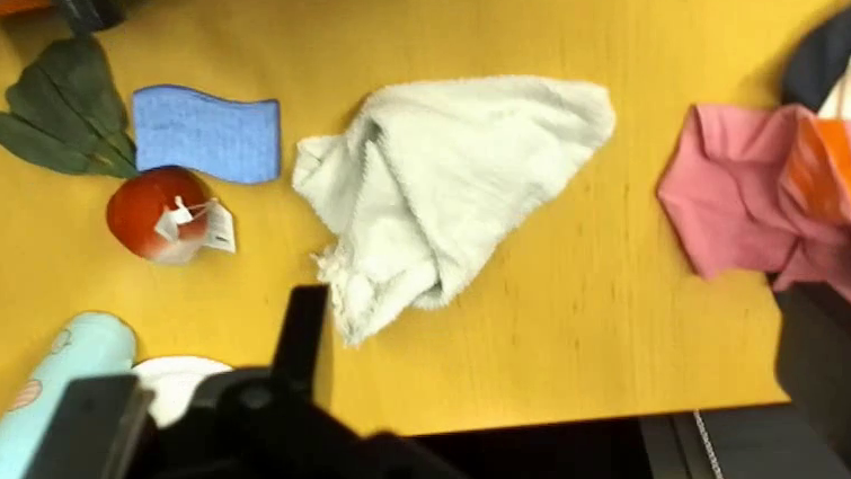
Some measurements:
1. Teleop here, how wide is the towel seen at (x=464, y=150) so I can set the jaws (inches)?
~5.4 in
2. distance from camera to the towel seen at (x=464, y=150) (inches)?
~23.6 in
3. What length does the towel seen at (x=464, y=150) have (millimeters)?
~234 mm
